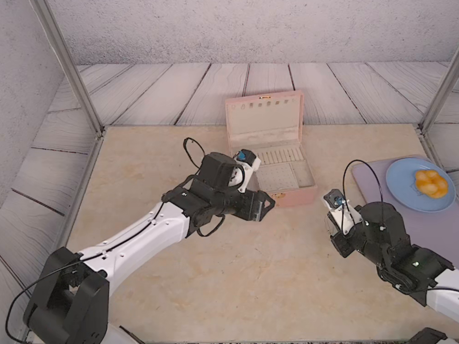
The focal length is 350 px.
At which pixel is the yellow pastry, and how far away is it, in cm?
(430, 183), 103.2 cm
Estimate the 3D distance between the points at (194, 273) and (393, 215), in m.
0.53
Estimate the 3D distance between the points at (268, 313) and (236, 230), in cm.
23.3
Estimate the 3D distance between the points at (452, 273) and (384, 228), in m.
0.12
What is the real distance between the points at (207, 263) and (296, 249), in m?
0.24
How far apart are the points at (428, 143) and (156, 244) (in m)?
1.08
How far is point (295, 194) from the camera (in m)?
0.99
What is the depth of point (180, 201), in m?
0.62
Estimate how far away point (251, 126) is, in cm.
101.0
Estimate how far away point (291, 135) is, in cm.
107.6
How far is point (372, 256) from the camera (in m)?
0.65
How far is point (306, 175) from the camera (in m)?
1.02
